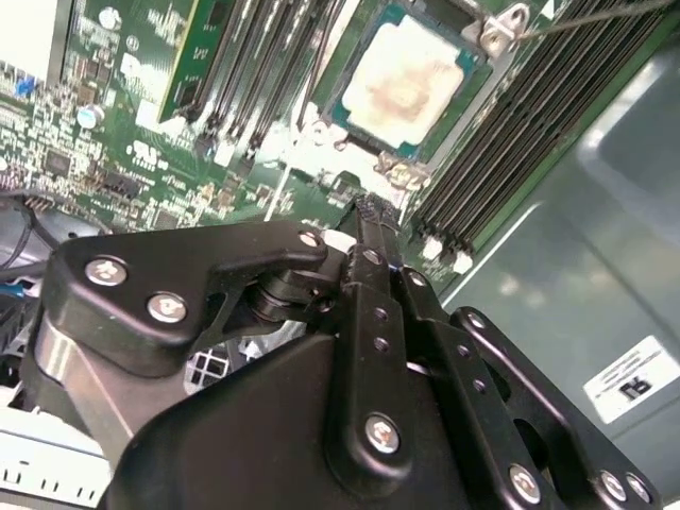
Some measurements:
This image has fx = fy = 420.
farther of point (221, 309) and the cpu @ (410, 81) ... The cpu @ (410, 81)
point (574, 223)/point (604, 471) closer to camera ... Point (604, 471)
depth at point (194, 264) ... 3.3 inches
